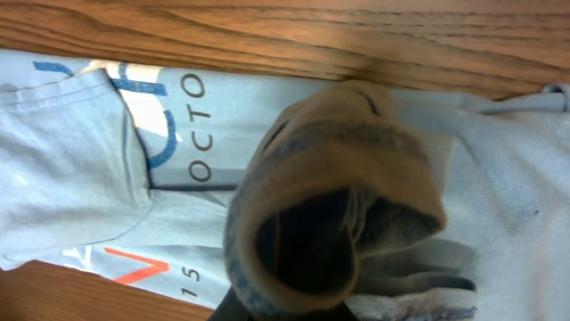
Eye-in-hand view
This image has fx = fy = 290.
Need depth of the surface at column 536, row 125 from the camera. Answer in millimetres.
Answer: 128
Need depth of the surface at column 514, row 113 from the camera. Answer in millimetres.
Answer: 131
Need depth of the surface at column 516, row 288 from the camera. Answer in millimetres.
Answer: 152
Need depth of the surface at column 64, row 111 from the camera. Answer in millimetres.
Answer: 195
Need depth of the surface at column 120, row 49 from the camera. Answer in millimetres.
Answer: 179
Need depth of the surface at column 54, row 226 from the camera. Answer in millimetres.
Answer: 210
